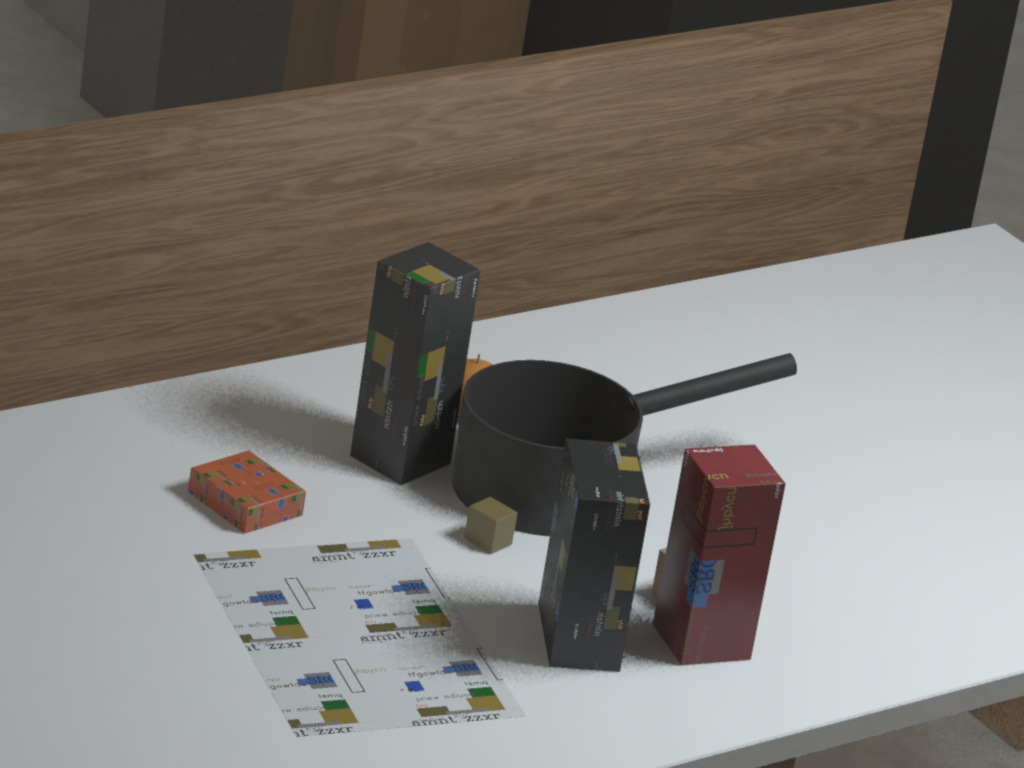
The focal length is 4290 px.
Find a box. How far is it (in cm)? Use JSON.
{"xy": [246, 491], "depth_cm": 391.5}
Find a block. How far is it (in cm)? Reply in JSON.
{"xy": [490, 525], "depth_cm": 392.1}
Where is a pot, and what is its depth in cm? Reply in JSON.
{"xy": [553, 409], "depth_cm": 409.6}
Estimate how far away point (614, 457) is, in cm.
376.6
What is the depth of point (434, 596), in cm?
385.2
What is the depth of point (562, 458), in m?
3.934
